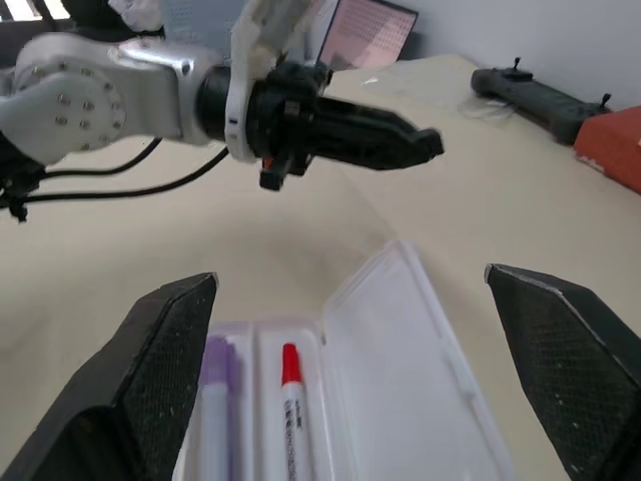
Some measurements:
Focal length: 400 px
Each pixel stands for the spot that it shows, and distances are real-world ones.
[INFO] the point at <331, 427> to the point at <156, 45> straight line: 28 cm
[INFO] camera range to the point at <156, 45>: 25 cm
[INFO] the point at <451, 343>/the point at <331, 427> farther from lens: the point at <331, 427>
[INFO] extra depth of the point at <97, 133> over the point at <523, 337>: 16 cm
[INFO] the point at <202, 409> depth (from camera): 27 cm
